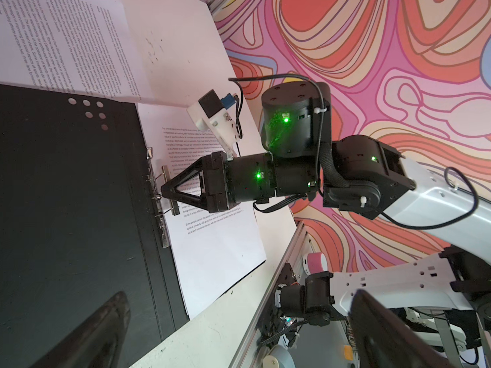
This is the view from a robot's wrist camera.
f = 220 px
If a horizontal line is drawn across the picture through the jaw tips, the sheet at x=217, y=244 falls above it.
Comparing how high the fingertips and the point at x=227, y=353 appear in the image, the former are higher.
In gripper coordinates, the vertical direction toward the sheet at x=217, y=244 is down.
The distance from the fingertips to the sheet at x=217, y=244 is 33.7 centimetres.
